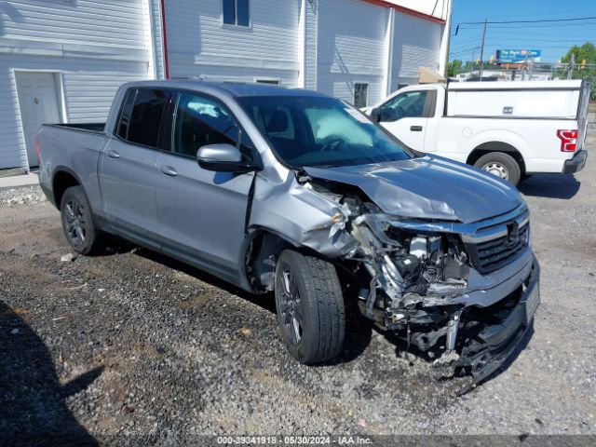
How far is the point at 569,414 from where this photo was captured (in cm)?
309

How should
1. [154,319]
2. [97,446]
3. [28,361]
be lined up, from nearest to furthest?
[97,446] → [28,361] → [154,319]

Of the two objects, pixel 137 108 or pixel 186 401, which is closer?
pixel 186 401

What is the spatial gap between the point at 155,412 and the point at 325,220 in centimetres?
153

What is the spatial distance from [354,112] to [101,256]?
3.20 m

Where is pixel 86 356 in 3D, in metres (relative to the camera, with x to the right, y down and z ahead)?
(-1.50, 0.94, 3.59)

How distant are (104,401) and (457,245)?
7.71 feet

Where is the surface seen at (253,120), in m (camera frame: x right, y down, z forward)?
(-0.33, -0.78, 3.84)

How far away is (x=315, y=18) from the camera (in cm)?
1839

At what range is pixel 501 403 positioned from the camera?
3.18 meters

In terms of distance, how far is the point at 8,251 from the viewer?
19.4ft

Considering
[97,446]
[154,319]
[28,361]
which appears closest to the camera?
[97,446]

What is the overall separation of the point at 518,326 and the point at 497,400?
0.49m

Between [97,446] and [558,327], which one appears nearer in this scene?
[97,446]

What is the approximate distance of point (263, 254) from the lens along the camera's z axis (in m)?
3.74

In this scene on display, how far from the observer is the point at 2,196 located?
8859mm

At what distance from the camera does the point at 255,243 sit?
3.72 metres

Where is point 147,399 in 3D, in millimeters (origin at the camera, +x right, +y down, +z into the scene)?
(-928, 1083, 3131)

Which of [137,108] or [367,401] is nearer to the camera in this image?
[367,401]

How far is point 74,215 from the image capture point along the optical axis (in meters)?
5.62

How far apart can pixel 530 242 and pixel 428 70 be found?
69.2ft

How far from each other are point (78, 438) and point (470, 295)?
238 cm

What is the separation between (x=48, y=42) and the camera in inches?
442
